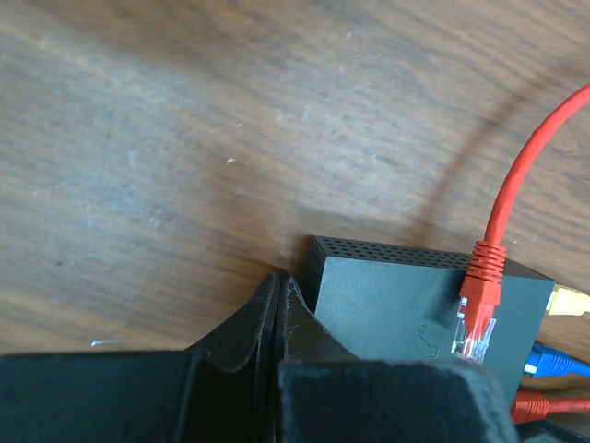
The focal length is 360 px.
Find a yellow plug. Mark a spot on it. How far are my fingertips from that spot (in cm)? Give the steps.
Where the fingertips would meet: at (281, 283), depth ≈ 14.8 cm
Yellow plug: at (566, 300), depth ≈ 16.7 cm
Ahead = object depth - fingertip depth = 16.7 - 14.8 = 1.9 cm
Right of the fingertips ≈ 13.3 cm
Down from the fingertips ≈ 1.1 cm
Distance = sqrt(ahead^2 + right^2 + down^2) = sqrt(1.9^2 + 13.3^2 + 1.1^2) = 13.5 cm
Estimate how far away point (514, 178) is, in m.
0.135
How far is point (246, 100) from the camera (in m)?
0.131
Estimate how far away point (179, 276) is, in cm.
14.4
